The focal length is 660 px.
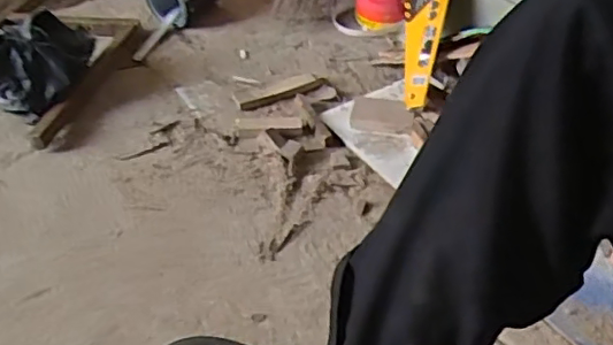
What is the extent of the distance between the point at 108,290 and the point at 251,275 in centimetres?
17.9

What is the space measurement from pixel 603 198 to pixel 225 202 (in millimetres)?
614

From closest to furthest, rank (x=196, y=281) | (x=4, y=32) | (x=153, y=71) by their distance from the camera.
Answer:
(x=196, y=281), (x=4, y=32), (x=153, y=71)

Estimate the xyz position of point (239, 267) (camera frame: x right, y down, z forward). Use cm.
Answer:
(-8.6, 12.2, 85.0)

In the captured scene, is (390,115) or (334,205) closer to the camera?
(334,205)

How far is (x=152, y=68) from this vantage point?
1.21 metres

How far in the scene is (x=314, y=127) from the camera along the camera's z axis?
3.373ft

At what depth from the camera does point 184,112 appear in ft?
3.57

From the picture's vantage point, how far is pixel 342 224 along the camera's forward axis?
891 millimetres

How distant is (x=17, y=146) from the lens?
1.05 meters

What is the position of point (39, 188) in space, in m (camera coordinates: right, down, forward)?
(-0.394, 0.023, 0.973)

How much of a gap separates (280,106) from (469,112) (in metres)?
0.68

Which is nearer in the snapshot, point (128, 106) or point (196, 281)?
point (196, 281)

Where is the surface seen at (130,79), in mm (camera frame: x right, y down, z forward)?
(-312, -164, 1165)

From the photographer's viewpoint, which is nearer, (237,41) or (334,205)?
(334,205)

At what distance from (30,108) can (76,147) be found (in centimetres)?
9.6

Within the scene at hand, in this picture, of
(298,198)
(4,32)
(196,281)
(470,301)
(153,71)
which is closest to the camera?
(470,301)

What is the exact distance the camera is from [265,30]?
1.26 metres

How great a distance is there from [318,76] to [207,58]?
223 millimetres

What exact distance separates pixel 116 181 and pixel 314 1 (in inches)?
21.60

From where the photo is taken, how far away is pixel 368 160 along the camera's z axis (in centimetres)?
97.9

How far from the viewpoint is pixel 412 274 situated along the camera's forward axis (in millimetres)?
467

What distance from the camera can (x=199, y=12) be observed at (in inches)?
50.11
